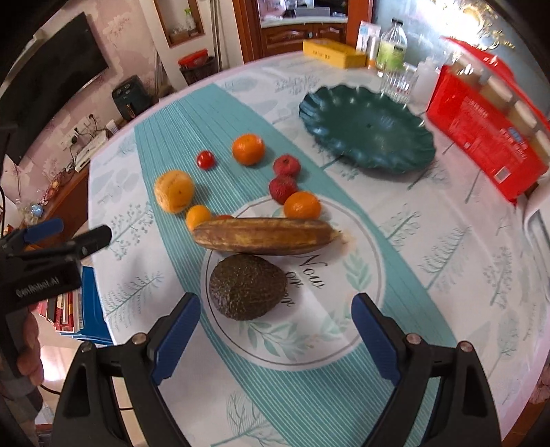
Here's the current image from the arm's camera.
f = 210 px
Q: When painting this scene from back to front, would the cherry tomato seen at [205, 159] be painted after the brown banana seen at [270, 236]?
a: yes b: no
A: b
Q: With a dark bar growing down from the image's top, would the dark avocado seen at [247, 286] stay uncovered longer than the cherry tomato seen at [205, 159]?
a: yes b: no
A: a
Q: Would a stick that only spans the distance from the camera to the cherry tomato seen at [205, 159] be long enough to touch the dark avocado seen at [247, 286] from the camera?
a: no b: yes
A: b
